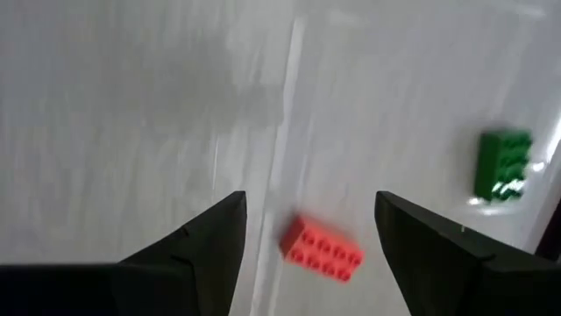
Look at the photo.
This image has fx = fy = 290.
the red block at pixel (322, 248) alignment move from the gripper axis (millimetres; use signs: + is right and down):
[+22, +91]
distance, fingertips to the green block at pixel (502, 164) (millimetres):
225
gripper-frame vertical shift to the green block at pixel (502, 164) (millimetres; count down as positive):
+34
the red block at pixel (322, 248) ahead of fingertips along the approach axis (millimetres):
90
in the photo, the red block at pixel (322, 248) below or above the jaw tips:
below
